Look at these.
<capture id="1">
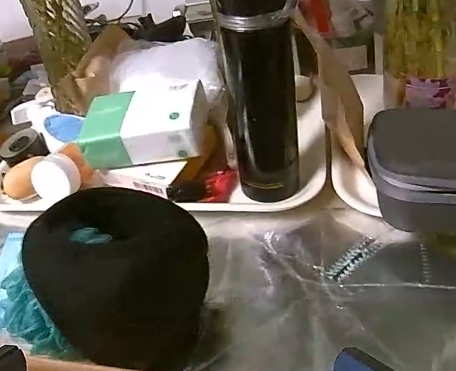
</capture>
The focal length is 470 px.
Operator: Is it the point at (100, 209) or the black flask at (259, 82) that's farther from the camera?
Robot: black flask at (259, 82)
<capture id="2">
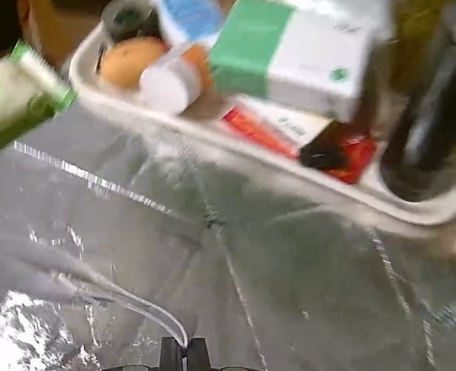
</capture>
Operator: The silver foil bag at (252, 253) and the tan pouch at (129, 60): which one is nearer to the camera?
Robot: silver foil bag
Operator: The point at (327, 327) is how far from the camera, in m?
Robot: 0.380
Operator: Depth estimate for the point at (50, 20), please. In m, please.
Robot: 0.739
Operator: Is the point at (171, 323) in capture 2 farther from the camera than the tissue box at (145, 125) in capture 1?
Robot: nope
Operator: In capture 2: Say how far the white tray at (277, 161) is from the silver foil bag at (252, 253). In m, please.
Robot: 0.096
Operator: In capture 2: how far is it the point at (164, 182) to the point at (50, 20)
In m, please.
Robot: 0.470
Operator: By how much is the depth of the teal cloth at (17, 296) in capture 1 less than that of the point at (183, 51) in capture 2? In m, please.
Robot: 0.151
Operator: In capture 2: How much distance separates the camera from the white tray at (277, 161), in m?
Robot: 0.455
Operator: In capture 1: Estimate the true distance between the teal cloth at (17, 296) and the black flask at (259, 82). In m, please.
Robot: 0.274
